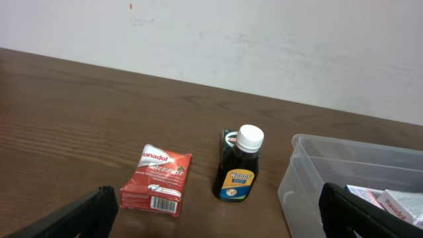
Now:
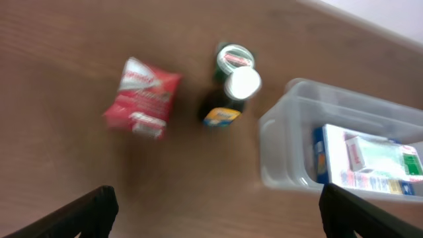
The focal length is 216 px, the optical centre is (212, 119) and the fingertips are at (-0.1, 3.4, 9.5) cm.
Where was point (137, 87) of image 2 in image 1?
[152, 164]
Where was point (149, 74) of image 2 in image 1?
[163, 154]
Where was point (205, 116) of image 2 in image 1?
[221, 187]
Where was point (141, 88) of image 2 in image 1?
[156, 165]
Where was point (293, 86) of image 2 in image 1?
[296, 143]
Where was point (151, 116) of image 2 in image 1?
[166, 187]
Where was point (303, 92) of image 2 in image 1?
[309, 149]
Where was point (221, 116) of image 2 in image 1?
[237, 182]
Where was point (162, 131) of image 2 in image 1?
[179, 204]
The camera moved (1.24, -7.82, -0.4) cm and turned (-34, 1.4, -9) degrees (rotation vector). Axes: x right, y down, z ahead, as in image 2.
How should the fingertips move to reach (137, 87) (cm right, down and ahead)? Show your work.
In image 1: (152, 164)
Lens distortion: small
Without the rotation = (152, 164) rotated by (34, -1.4, 9) degrees = (146, 19)
Shift in y = 19 - 87 = -68 px
Pixels from centre = 19 - 119 = -100 px
Depth = (focal length × move down - pixels from centre × move ahead) / shift = (216 × (-7.82) - (-100) × (-0.4)) / (-68) = (-1689.12 - 40) / (-68) = -1729.12 / (-68) = 25.4 cm
Right of the camera ≈ -8.9 cm
Down from the camera ≈ -3.9 cm
Offset = (right, down, depth) - fingertips = (-8.9, -3.9, 25.4) - (-0.1, 3.4, 9.5) = (-8.8, -7.3, 15.9) cm
Would the fingertips close on that exact spot? no
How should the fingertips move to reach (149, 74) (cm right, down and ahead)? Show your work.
In image 1: (163, 154)
Lens distortion: small
Without the rotation = (163, 154) rotated by (34, -1.4, 9) degrees = (158, 10)
Shift in y = 10 - 74 = -64 px
Pixels from centre = 10 - 119 = -109 px
Depth = (focal length × move down - pixels from centre × move ahead) / shift = (216 × (-7.82) - (-109) × (-0.4)) / (-64) = (-1689.12 - 43.6) / (-64) = -1732.72 / (-64) = 27.1 cm
Right of the camera ≈ -8.1 cm
Down from the camera ≈ -5.7 cm
Offset = (right, down, depth) - fingertips = (-8.1, -5.7, 27.1) - (-0.1, 3.4, 9.5) = (-8.0, -9.1, 17.6) cm
Would the fingertips close on that exact spot? no
